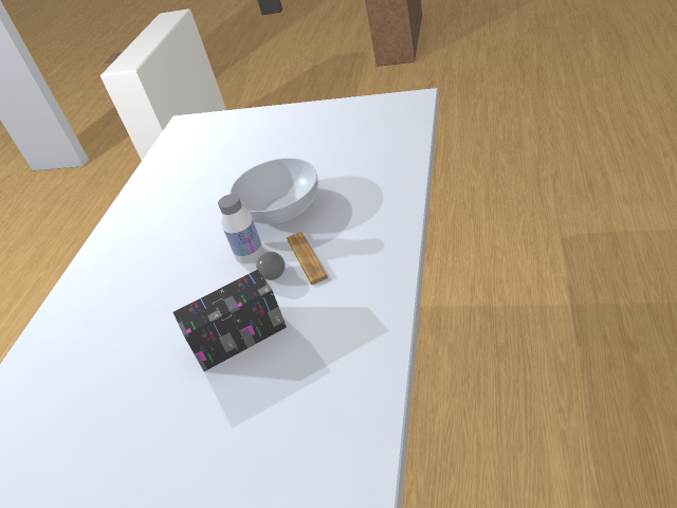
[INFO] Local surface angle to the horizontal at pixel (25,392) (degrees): 0 degrees
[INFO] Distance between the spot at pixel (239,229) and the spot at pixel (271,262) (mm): 70 mm
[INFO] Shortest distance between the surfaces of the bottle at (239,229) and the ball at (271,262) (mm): 30 mm
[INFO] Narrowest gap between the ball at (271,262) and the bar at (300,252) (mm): 22 mm
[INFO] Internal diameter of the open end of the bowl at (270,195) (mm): 134 mm
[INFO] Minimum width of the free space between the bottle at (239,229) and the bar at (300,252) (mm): 37 mm
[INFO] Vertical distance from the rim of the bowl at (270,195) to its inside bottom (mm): 48 mm
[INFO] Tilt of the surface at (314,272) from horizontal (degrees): 1 degree
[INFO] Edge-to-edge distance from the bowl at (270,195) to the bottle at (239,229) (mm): 15 mm
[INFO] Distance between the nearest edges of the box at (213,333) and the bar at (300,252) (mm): 60 mm
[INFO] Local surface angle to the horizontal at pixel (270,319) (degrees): 90 degrees
